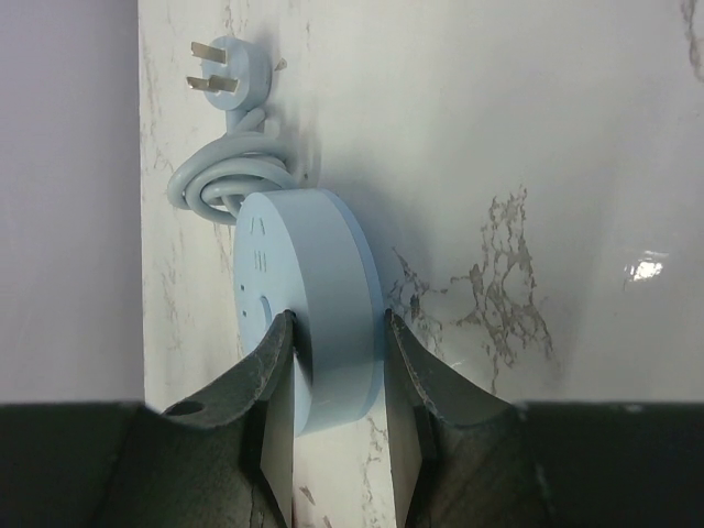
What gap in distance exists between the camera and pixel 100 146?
47.1 cm

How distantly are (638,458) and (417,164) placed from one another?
13.3 centimetres

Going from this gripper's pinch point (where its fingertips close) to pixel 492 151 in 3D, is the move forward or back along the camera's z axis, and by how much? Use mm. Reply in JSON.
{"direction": "back", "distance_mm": 18}

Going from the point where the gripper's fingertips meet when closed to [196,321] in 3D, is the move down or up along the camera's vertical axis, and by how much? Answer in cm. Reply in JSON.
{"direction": "down", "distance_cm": 2.6}

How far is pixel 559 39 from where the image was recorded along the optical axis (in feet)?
0.369

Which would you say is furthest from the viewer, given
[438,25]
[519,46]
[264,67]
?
[264,67]

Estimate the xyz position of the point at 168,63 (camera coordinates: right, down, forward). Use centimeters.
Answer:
(-15.3, -17.1, 36.0)

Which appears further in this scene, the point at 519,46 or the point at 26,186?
the point at 26,186

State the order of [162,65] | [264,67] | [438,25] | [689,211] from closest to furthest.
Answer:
[689,211] → [438,25] → [264,67] → [162,65]

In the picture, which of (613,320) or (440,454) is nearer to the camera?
(440,454)

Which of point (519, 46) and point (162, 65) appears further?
point (162, 65)

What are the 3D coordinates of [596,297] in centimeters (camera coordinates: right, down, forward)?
(6.4, 0.8, 11.0)

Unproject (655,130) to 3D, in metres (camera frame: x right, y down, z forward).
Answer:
(0.070, -0.031, 0.098)

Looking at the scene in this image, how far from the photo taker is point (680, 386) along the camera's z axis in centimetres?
9.8

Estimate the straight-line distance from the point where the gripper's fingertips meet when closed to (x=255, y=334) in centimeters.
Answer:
5.5

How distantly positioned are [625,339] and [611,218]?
3.0cm

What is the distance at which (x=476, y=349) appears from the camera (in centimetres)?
14.1

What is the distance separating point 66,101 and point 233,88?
1.065 feet

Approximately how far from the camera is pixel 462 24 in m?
0.135

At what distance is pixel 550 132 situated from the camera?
4.57 inches

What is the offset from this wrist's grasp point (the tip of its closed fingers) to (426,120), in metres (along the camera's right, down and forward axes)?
(0.028, -0.071, 0.001)

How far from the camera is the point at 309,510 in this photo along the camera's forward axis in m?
0.234

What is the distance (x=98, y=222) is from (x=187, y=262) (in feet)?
0.680

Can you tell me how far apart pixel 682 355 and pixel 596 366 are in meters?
0.019

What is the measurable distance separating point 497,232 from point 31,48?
1.631 ft

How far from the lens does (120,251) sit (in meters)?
0.511

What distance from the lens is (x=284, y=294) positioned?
152 mm
